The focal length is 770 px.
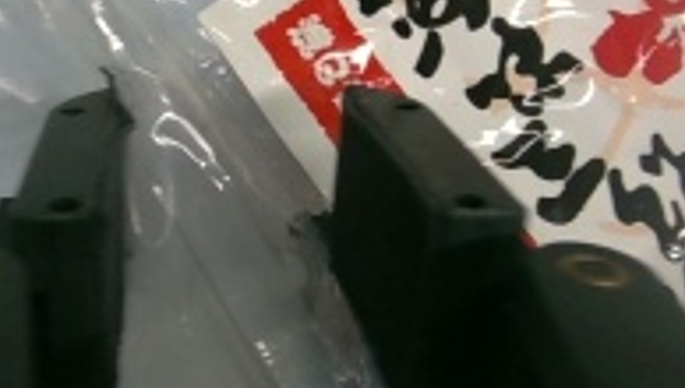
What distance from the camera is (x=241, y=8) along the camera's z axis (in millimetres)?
101

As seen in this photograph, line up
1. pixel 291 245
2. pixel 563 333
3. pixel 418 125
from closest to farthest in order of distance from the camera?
pixel 563 333 < pixel 418 125 < pixel 291 245

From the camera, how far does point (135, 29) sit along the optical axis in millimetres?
109

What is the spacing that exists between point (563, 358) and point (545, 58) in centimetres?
6.0

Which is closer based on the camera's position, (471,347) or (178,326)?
(471,347)

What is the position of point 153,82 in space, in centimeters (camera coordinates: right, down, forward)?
(-2.7, -1.6, 10.7)

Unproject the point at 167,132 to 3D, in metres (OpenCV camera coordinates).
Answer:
(-0.024, -0.009, 0.105)

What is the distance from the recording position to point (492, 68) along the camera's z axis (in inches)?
4.41

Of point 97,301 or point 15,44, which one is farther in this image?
point 15,44

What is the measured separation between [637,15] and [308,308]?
0.214 ft

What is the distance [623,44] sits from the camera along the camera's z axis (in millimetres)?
122

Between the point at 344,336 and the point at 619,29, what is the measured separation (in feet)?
0.198

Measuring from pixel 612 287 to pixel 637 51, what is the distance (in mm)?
58

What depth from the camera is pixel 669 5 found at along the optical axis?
12.7cm

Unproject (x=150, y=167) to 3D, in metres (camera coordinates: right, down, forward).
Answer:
(-0.026, -0.004, 0.101)

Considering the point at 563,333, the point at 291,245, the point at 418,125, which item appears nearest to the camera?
the point at 563,333

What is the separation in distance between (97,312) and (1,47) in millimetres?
49

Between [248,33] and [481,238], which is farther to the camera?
[248,33]

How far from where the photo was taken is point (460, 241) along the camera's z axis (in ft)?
0.247

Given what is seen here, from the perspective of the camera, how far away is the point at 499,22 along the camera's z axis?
0.372ft

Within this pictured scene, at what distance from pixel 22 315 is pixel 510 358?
1.76 inches

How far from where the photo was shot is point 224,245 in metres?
0.110

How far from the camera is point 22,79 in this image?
10.2cm
